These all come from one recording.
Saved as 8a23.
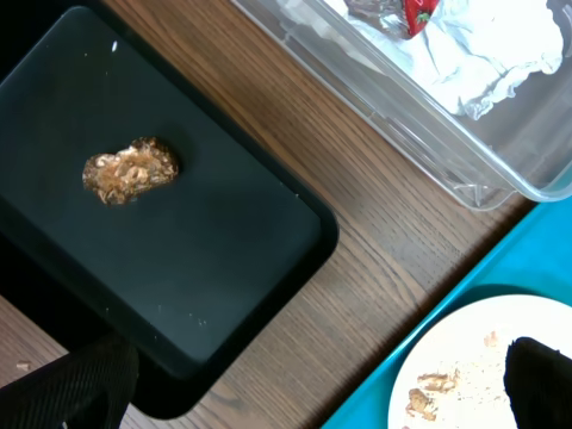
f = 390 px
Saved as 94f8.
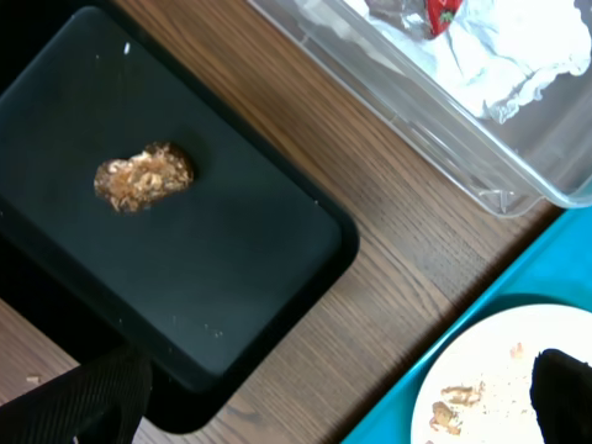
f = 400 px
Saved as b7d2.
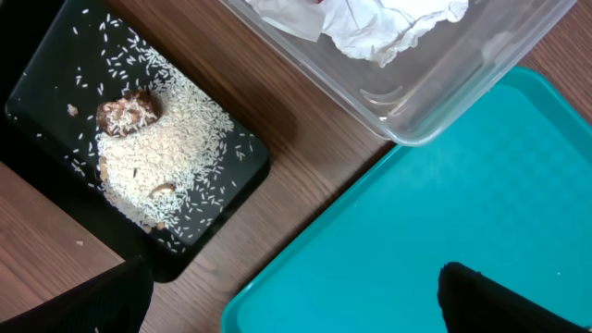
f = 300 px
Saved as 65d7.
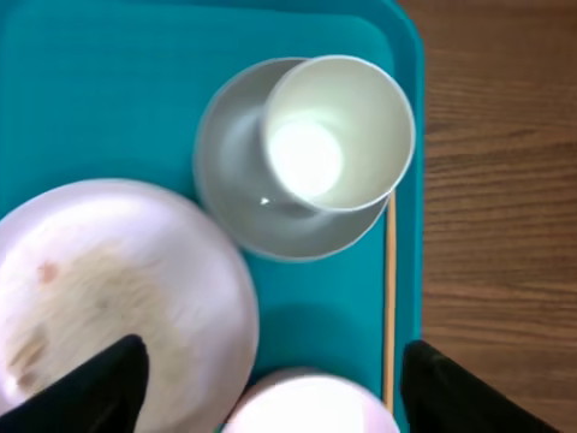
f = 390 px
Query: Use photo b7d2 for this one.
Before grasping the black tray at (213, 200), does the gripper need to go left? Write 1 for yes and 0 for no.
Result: 1
